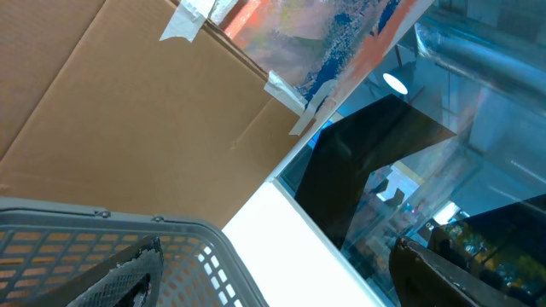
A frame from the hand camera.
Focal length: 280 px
Question: Quick one: fingertip distance to the grey basket at (60, 237)?
A) 43.1 cm B) 92.7 cm C) 9.3 cm D) 20.1 cm
Answer: A) 43.1 cm

